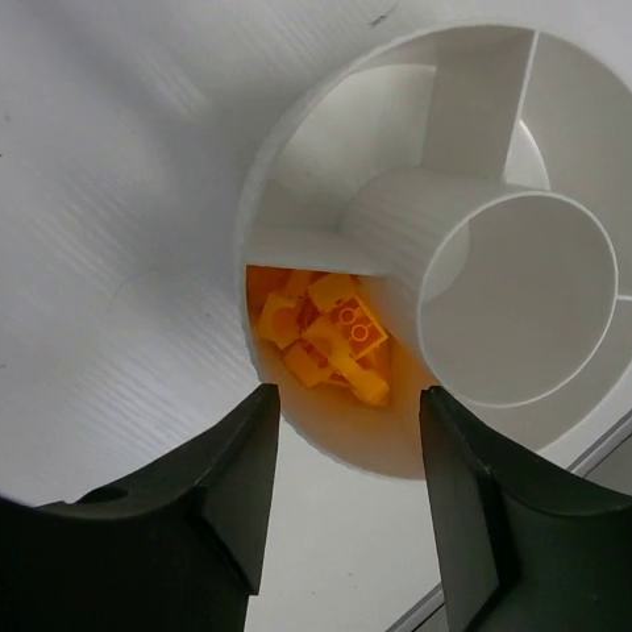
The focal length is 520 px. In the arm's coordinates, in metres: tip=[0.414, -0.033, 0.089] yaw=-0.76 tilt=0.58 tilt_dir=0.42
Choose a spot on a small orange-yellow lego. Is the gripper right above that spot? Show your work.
Small orange-yellow lego: at (312, 315)
Where the gripper would land: (317, 338)
Error right in the picture: about -0.001 m
Error up in the picture: about 0.009 m
Picture right, in the arm's axes = (cos(yaw), sin(yaw)) = (cos(-0.76), sin(-0.76)) = (0.725, -0.689)
Picture up, in the arm's axes = (-sin(yaw), cos(yaw)) = (0.689, 0.725)
Move = error right * picture right + error up * picture up = -0.001 * (0.725, -0.689) + 0.009 * (0.689, 0.725) = (0.005, 0.007) m
Goal = tip + move = (0.414, -0.033) + (0.005, 0.007) = (0.419, -0.026) m
Distance to move = sqrt(0.005^2 + 0.007^2) = 0.009 m
Lined up (within 0.02 m)? 0.009 < 0.02, so yes
